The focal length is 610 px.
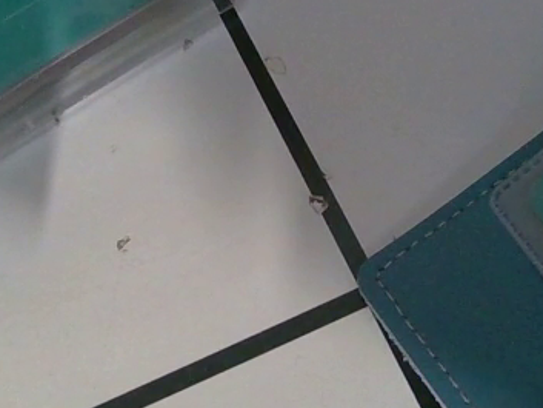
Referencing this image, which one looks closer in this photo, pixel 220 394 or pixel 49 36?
pixel 220 394

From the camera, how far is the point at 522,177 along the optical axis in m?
0.110

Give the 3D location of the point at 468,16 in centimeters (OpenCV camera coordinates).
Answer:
(4.3, -4.1, 13.5)

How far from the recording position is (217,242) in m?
0.123

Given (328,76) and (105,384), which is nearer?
(105,384)

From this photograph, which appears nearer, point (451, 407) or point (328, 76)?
point (451, 407)

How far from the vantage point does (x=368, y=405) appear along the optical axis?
10.6cm

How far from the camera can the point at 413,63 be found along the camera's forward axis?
13.2 cm

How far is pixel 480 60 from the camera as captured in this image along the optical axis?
0.427ft

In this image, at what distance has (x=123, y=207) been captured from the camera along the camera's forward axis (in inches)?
5.09

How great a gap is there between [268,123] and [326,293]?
40 millimetres

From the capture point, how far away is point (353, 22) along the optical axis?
139 mm

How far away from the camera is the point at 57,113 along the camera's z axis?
14.1 centimetres

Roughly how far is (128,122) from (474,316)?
84 mm

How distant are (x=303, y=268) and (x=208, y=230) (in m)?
0.021

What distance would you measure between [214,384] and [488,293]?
0.167 ft

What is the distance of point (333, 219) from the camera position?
121mm

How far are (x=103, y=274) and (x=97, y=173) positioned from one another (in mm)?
24

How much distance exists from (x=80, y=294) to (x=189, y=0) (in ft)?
0.234

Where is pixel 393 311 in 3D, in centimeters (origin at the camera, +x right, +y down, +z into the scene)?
(2.1, 1.9, 10.6)

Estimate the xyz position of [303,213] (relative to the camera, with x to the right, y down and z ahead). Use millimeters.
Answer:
(6, 2, 122)
